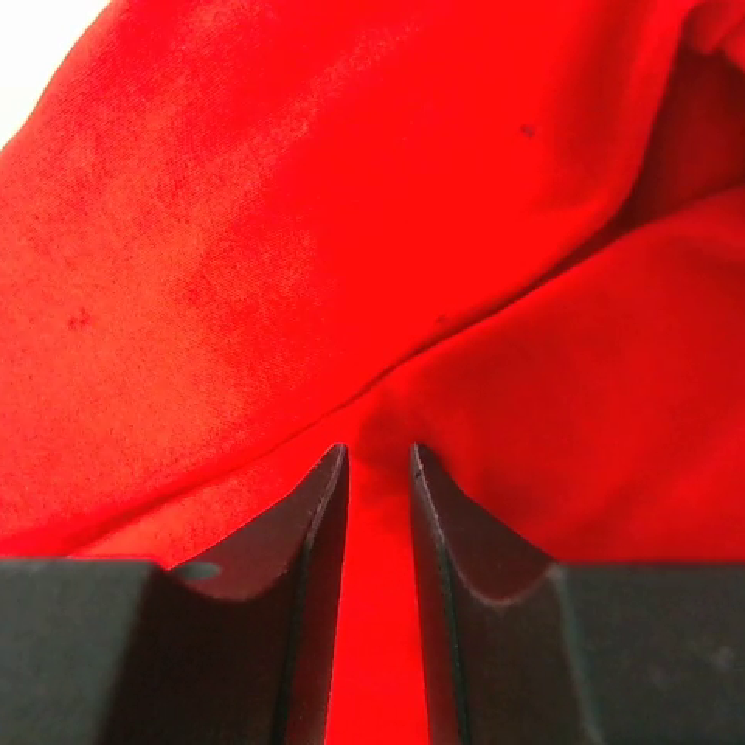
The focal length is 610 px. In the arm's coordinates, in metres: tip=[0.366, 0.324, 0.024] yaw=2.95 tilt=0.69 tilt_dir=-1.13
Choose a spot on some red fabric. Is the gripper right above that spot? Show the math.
Red fabric: at (550, 241)
Going straight down, the gripper lands at: (380, 455)
Offset right in the image ≈ 0.037 m
Offset up in the image ≈ 0.053 m
Image right, in the arm's axes = (cos(yaw), sin(yaw)) = (cos(2.95), sin(2.95)) = (-0.982, 0.190)
Image up, in the arm's axes = (-sin(yaw), cos(yaw)) = (-0.190, -0.982)
Move = offset right × image right + offset up × image up = 0.037 × (-0.982, 0.190) + 0.053 × (-0.190, -0.982) = (-0.046, -0.045) m
Target = tip + move = (0.366, 0.324) + (-0.046, -0.045) = (0.320, 0.279) m
Length of the move = √((-0.046)² + (-0.045)²) = 0.064 m
Lined up (within 0.02 m)? 0.064 ≥ 0.02, so no
